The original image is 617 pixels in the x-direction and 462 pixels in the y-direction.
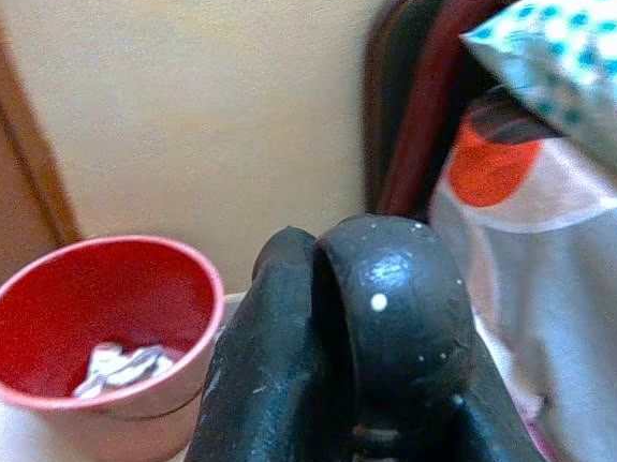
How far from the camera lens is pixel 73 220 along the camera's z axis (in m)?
0.605

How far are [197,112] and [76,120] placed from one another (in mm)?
143

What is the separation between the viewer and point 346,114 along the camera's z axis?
60.0 centimetres

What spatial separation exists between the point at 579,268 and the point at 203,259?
44.5cm

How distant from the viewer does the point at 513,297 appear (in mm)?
434

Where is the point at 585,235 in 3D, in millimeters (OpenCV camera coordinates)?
(231, 3, 361)

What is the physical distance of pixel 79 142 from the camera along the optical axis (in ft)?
1.737

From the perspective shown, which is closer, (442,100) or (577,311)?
(577,311)

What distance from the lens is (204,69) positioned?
0.511 metres

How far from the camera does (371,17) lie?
0.520m

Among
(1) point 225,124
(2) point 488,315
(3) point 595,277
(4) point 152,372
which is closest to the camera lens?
(3) point 595,277

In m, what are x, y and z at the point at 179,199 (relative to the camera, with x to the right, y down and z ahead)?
(-0.187, -0.046, 0.626)

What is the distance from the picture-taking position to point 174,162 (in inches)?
22.92

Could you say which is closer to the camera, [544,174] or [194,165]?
[544,174]

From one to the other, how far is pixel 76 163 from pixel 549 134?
542 millimetres

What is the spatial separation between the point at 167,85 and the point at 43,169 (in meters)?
0.196

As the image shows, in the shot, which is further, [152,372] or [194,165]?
[152,372]

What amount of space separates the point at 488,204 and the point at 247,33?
33.3 cm

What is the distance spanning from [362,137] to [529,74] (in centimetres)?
26.5

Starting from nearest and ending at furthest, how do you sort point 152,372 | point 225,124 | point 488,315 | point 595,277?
point 595,277
point 488,315
point 225,124
point 152,372

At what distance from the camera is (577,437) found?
37.1 centimetres

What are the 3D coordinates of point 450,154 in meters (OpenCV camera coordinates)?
(0.176, -0.095, 0.536)

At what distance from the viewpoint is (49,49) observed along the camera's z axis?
455mm
